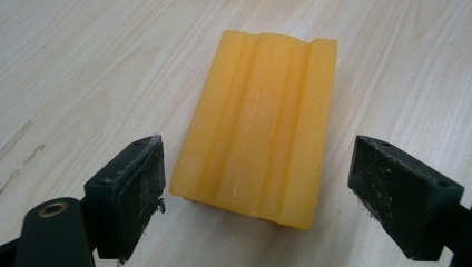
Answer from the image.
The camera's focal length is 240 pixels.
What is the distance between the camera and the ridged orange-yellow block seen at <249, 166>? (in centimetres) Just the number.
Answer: 11.8
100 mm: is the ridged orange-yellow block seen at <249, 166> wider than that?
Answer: No
